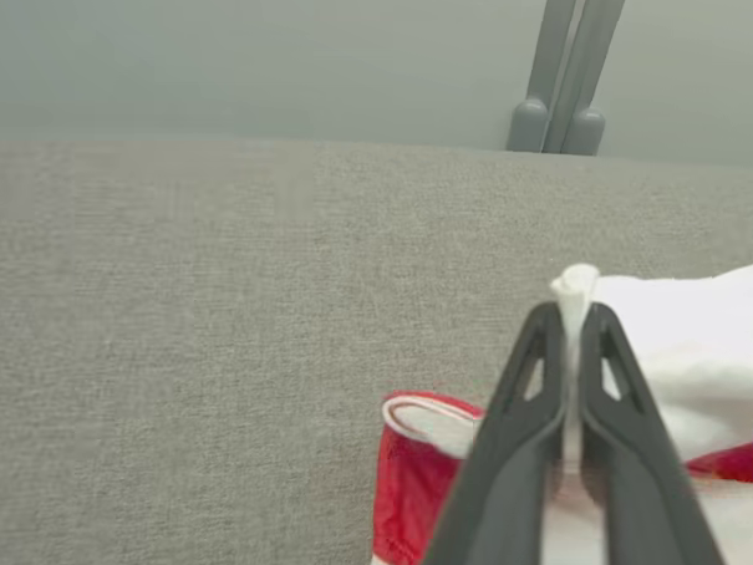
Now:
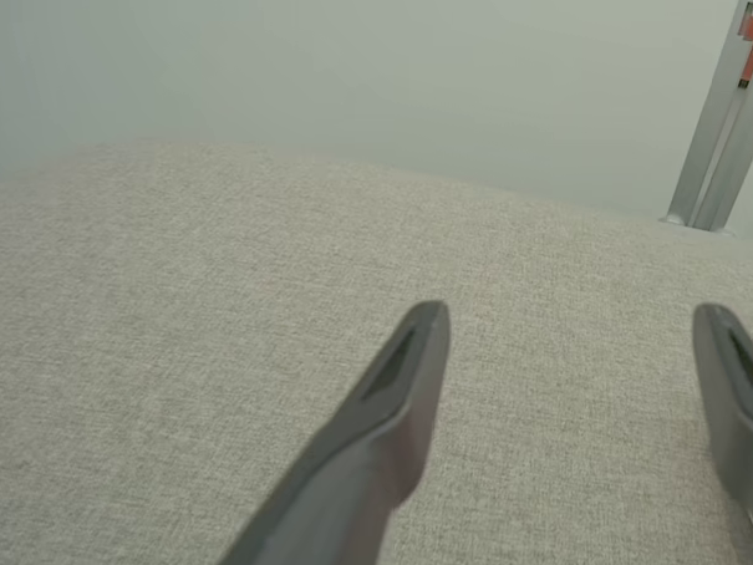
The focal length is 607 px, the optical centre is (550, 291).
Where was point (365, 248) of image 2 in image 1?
[148, 323]
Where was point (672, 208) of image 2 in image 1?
[531, 87]
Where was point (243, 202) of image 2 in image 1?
out of view
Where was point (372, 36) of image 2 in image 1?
out of view
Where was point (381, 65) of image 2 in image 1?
out of view
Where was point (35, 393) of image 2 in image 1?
out of view
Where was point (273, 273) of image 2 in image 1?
[19, 409]
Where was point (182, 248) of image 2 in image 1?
out of view
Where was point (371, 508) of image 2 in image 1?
on the gripper
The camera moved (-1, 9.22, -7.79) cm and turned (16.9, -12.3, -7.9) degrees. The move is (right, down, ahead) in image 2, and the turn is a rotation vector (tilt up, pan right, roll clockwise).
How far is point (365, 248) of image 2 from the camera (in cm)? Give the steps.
Same point in image 1: (148, 323)
Lens distortion: small
With the camera's turn undone = (148, 323) rotated by (-16.9, 12.3, 7.9) degrees = (289, 452)
Shift in y = 452 − 248 = 204 px
Pixels from centre = 452 − 291 = 161 px
Depth = (focal length × move down − pixels from centre × move ahead) ÷ shift = (607 × 9.22 − 161 × (-7.79)) ÷ 204 = (5596.54 − (-1254.19)) ÷ 204 = 6850.73 ÷ 204 = 33.6 cm
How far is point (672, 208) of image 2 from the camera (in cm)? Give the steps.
Same point in image 1: (531, 87)
Lens distortion: small
With the camera's turn undone = (531, 87) rotated by (-16.9, 12.3, 7.9) degrees = (676, 280)
Shift in y = 280 − 208 = 72 px
Pixels from centre = 280 − 291 = -11 px
Depth = (focal length × move down − pixels from centre × move ahead) ÷ shift = (607 × 9.22 − (-11) × (-7.79)) ÷ 72 = (5596.54 − 85.69) ÷ 72 = 5510.85 ÷ 72 = 76.5 cm
